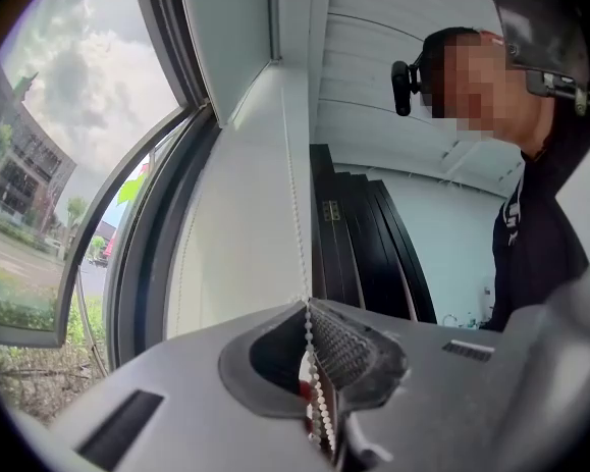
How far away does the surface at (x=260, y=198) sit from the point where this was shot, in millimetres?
About 275 millimetres
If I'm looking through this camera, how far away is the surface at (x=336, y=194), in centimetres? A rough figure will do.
About 35 centimetres
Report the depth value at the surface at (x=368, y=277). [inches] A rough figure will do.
About 15 inches
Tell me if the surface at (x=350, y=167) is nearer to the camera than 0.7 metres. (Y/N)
N
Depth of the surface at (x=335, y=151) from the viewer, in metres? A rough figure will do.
About 1.57 metres
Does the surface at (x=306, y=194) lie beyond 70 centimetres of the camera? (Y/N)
N
